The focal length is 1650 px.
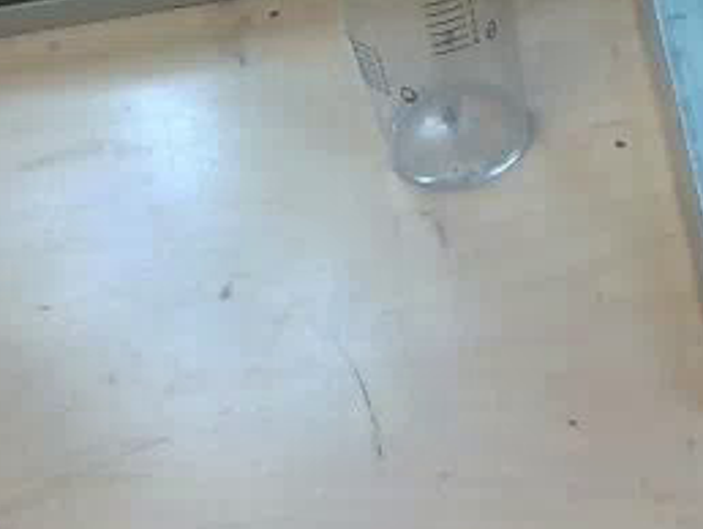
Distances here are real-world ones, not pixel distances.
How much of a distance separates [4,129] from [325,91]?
0.094 metres

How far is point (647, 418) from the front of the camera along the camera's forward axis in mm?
390

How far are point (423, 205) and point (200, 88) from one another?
0.286 feet

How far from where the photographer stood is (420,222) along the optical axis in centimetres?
44.5

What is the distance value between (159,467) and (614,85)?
16.5cm

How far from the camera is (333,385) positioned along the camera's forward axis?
0.416m

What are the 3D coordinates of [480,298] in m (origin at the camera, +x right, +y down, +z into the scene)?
(0.033, 0.009, 0.424)

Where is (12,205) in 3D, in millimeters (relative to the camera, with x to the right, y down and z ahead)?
(-94, -16, 479)

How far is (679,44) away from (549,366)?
8.5 cm

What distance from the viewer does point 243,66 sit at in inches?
19.60

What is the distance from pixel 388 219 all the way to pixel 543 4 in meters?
0.091

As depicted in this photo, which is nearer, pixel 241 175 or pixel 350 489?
pixel 350 489

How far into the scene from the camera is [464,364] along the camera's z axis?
412mm

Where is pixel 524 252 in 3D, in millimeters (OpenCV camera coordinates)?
(45, -3, 431)

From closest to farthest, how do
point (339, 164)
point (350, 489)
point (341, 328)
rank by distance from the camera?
point (350, 489), point (341, 328), point (339, 164)

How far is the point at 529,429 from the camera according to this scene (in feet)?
1.297

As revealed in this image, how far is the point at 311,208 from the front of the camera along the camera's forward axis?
17.97 inches

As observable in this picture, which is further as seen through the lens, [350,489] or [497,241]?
[497,241]

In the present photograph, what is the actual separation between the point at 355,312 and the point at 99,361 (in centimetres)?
6.6

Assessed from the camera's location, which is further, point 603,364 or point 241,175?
point 241,175

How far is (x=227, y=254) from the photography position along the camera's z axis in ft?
1.482

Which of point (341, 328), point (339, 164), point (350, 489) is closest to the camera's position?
point (350, 489)

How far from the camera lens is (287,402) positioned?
1.364 feet
